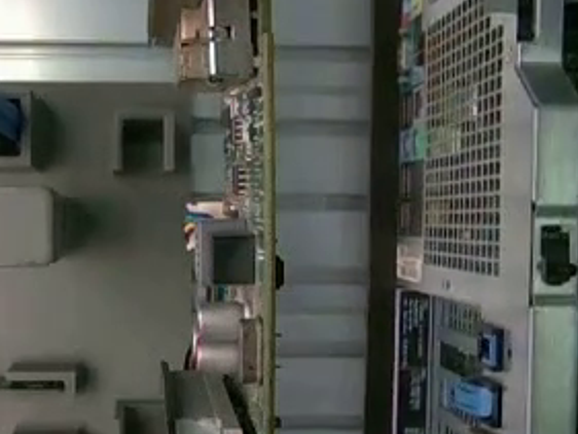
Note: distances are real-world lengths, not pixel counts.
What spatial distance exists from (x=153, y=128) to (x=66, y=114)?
2.00 inches

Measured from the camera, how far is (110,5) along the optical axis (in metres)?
0.43

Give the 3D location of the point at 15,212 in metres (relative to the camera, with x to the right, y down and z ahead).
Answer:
(-0.097, -0.002, 0.278)

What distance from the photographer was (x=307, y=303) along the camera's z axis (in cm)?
44.2

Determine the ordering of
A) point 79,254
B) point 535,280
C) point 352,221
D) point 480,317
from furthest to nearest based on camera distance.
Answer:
point 352,221
point 79,254
point 480,317
point 535,280

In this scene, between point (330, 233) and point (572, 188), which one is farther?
point (330, 233)

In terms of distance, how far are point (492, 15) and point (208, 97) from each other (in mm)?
166

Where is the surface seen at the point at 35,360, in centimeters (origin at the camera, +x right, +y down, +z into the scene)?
(-13.4, 7.7, 41.4)

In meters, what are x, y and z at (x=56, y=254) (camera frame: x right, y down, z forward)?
(-0.084, 0.013, 0.285)

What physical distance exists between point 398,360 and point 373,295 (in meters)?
0.04

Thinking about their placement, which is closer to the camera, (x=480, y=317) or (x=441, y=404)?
(x=480, y=317)

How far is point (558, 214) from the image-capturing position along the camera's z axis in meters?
0.28

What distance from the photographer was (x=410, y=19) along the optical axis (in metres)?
0.42

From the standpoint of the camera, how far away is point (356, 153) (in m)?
0.45

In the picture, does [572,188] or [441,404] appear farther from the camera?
[441,404]

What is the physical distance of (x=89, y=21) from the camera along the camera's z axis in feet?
1.39

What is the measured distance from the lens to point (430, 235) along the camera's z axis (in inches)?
15.11

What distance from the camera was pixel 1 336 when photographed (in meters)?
0.41

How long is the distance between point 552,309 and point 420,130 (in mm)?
140

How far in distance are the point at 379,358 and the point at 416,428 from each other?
1.63 inches

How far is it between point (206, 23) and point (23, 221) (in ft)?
0.54

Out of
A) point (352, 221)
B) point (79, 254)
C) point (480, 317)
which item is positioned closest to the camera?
point (480, 317)

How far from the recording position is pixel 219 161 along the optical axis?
1.424 ft
